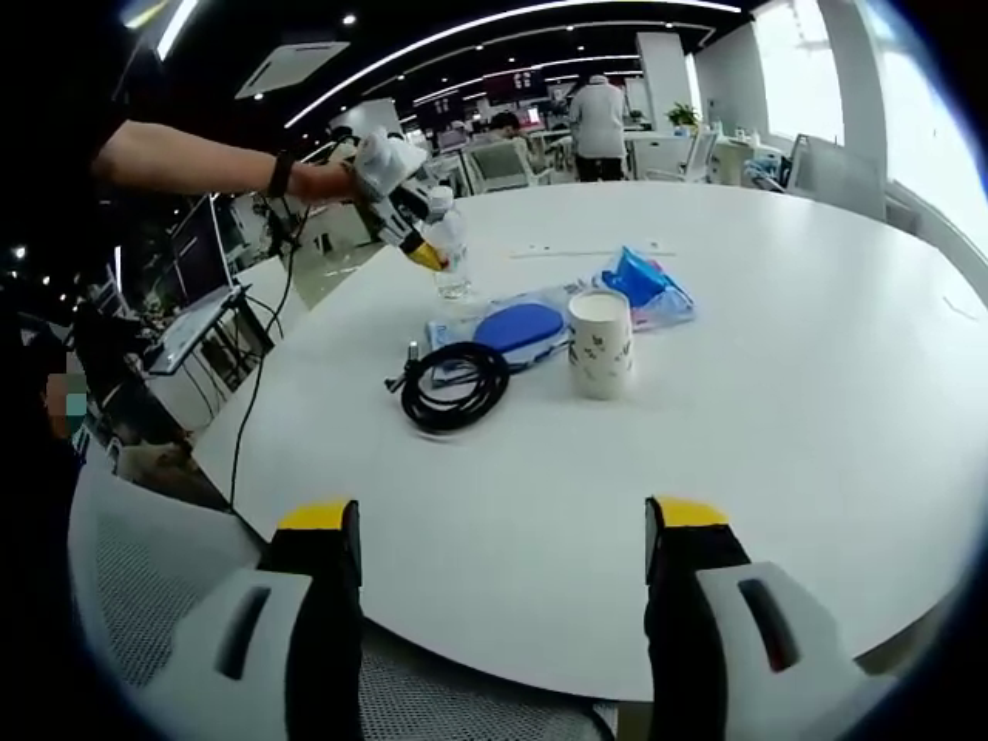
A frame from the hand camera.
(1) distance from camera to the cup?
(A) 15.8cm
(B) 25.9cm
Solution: (B)
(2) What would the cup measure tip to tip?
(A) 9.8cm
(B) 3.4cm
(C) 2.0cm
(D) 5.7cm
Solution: (A)
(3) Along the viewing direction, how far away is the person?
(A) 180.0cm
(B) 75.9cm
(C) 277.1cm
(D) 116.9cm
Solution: (A)
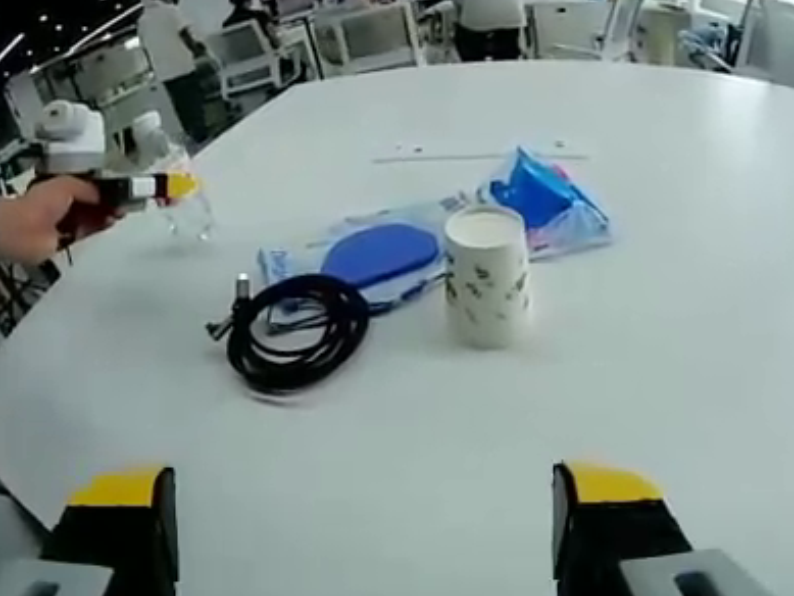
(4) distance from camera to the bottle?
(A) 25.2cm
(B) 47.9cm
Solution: (B)
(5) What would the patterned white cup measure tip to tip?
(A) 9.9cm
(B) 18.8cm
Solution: (A)
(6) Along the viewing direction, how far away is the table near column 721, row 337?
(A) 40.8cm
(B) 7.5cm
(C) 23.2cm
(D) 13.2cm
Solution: (C)
